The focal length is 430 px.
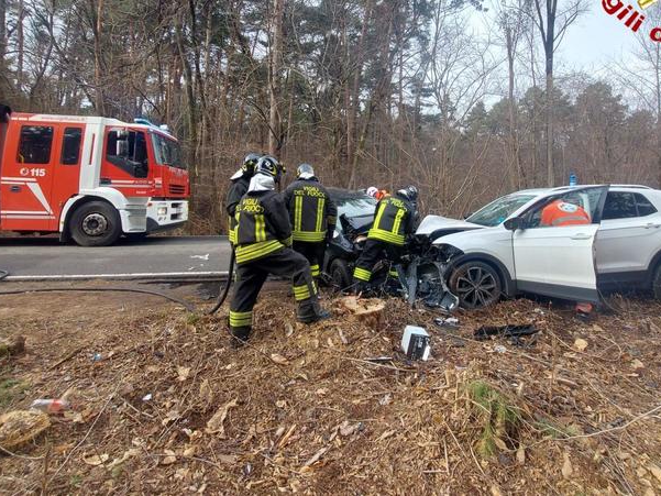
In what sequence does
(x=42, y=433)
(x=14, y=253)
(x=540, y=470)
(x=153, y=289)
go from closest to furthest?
(x=540, y=470) → (x=42, y=433) → (x=153, y=289) → (x=14, y=253)

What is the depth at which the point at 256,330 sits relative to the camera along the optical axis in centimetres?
391

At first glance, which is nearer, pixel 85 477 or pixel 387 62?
pixel 85 477

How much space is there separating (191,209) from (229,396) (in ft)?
38.6

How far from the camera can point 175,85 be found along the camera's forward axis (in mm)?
15990

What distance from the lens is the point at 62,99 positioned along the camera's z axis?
16062mm

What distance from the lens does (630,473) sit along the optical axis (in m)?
2.19

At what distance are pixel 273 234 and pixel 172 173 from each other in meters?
7.26

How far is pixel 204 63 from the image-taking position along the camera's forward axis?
605 inches

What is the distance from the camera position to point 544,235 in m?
4.73

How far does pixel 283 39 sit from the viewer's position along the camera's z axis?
44.0 ft

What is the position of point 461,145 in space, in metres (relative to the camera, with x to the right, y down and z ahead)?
(3.86, -3.00, 12.37)

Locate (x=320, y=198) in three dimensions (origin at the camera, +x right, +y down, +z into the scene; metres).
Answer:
(-0.10, -0.57, 4.99)

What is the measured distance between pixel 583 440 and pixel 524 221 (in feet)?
9.94

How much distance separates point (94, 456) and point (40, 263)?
20.2ft

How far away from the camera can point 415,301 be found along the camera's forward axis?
4.63 m

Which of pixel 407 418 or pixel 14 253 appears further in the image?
pixel 14 253

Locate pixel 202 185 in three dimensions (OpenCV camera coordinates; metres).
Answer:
(-4.06, -2.01, 14.08)

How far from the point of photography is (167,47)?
1502cm

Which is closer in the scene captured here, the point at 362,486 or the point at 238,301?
the point at 362,486

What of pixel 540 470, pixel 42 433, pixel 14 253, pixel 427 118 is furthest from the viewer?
pixel 427 118

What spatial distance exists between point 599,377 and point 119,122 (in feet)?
32.6

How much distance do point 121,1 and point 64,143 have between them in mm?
7544
